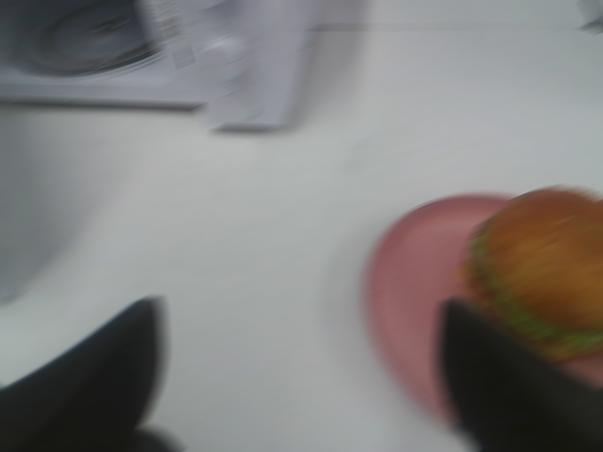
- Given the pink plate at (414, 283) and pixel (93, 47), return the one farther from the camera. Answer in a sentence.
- Of the pink plate at (414, 283) and pixel (93, 47), the more distant from the viewpoint is pixel (93, 47).
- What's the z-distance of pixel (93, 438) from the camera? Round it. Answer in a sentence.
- The z-distance from the camera to pixel (93, 438) is 3 inches.
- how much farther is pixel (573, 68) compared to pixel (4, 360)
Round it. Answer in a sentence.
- Along the optical axis, pixel (573, 68) is offset behind pixel (4, 360) by 8 inches.
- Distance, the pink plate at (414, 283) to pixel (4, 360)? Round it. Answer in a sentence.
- The pink plate at (414, 283) and pixel (4, 360) are 13 inches apart.
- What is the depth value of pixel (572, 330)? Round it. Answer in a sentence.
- Relative to the camera, pixel (572, 330) sits at a depth of 12 inches.
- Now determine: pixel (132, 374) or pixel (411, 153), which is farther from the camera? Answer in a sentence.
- Of pixel (132, 374) and pixel (411, 153), the one sitting further away is pixel (411, 153).
